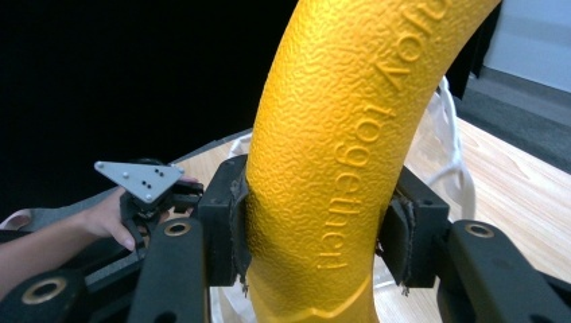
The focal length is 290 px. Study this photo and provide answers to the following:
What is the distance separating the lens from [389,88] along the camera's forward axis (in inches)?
2.49

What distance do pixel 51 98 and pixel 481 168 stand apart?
1.332 m

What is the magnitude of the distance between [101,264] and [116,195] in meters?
0.188

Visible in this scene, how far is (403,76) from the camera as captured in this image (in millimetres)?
63

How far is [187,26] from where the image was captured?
1053mm

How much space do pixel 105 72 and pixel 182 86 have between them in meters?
0.271

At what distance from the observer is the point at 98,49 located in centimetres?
101.0

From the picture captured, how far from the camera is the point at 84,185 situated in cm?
134.9

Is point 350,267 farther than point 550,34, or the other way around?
point 550,34

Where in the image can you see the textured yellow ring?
[350, 135]

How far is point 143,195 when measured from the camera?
1.067 ft

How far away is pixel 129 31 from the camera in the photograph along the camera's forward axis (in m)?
1.006

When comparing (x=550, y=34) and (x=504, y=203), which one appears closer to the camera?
(x=504, y=203)

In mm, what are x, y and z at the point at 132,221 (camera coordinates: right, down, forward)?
(-183, 73, 350)

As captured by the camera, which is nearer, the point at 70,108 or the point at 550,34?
the point at 70,108

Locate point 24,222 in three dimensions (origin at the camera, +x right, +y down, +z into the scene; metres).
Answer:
(-1.340, 0.318, 1.498)

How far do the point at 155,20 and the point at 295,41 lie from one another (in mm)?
1143

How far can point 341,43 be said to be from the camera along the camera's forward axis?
6.1cm
